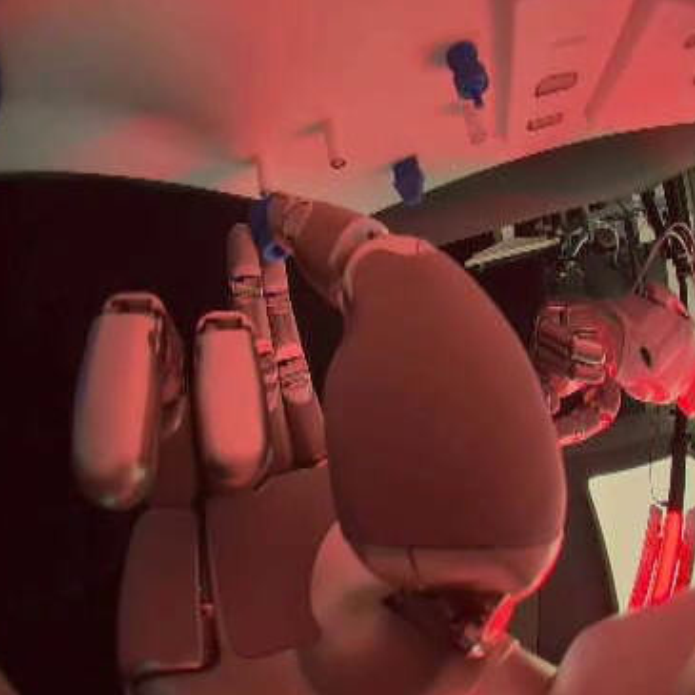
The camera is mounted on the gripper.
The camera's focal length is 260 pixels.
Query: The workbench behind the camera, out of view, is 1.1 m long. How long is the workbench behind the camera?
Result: 1.1 m
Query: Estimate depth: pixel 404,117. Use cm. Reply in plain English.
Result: That's 10.8 cm.
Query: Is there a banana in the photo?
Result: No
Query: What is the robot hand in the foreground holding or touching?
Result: It is holding a small blue object at its fingertips.
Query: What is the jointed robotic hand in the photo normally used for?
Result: Grasping and handling objects
